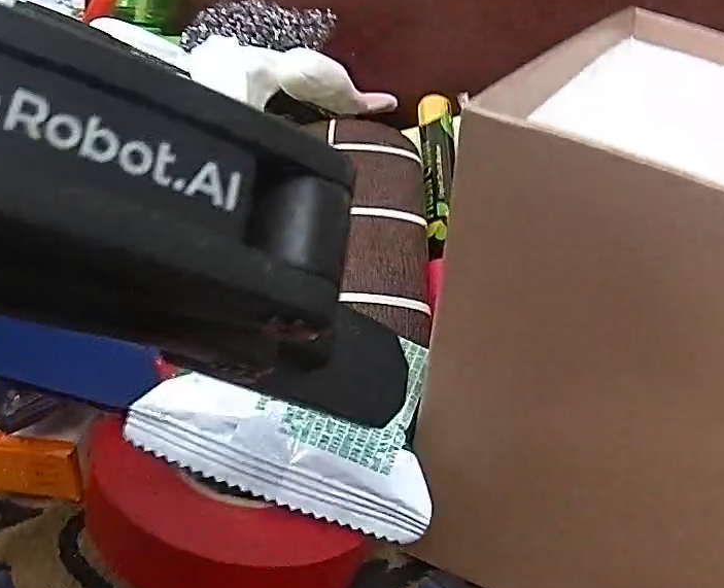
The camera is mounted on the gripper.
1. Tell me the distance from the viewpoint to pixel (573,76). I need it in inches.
It's 9.1 inches away.
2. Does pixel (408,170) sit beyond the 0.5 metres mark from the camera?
No.
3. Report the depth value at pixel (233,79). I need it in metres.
Looks like 0.322 metres.
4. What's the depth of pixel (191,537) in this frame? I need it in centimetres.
About 15.6 centimetres from the camera.
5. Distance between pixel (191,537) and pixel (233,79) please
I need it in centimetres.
22.1 centimetres or so.
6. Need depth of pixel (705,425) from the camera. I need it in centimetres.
About 14.1 centimetres.
